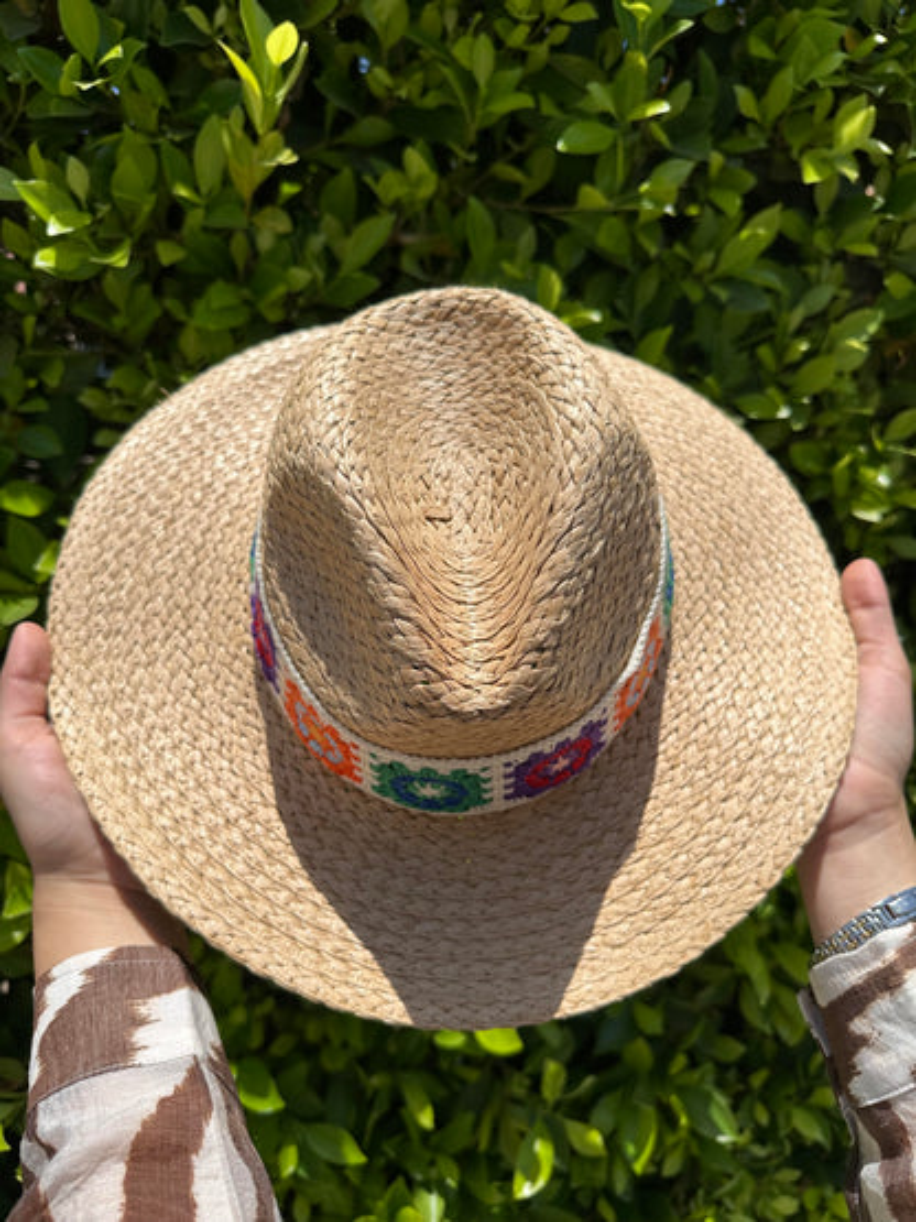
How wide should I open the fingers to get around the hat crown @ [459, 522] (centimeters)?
16.5 centimeters
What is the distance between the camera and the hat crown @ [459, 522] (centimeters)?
69.4 centimeters
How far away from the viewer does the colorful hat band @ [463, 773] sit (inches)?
27.7 inches
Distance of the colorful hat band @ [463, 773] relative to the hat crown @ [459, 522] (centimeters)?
10.9 centimeters
